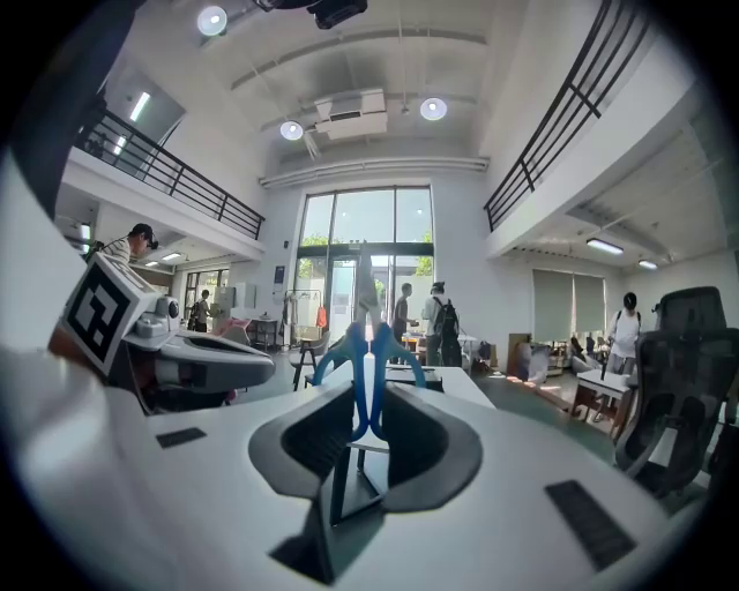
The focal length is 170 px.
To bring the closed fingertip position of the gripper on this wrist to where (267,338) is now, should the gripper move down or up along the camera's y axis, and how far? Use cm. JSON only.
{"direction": "down", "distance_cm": 98.4}

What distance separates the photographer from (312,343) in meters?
2.29

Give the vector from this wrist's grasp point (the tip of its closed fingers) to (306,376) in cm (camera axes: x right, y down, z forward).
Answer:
(-64.1, 73.1, 145.7)

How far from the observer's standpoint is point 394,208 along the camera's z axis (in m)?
4.21

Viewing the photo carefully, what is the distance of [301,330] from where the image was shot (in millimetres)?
4228

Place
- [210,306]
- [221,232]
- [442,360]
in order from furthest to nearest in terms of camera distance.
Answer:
[210,306] > [221,232] > [442,360]

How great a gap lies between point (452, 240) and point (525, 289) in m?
2.10

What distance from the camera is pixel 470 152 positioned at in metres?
3.50

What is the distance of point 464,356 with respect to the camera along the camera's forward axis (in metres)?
2.71

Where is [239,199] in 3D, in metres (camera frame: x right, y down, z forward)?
(-3.430, -2.537, 3.494)

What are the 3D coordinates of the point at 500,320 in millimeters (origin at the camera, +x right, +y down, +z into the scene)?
(2829, 511, 3327)

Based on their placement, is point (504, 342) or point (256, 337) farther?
point (256, 337)

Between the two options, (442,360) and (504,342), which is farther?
(504,342)

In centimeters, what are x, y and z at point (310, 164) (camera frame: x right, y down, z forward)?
(-181.1, -385.5, 416.8)

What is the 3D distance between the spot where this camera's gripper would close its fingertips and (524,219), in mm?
3296

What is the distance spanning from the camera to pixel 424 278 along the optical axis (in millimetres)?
3950

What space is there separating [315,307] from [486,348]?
3952 mm

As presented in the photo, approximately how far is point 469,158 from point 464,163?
0.650 feet

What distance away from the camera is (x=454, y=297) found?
353.9 centimetres

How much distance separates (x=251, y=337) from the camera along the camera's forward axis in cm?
388.0

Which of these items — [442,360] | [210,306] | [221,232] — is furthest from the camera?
[210,306]

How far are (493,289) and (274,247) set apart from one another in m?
5.57

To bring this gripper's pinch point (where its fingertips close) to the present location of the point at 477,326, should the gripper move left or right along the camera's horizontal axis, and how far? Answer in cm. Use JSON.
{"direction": "right", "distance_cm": 226.9}

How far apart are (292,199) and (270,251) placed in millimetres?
1640

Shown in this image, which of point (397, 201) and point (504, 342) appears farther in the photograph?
point (397, 201)

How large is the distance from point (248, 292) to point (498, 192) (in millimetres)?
6382

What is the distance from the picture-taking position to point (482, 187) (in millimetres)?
3588
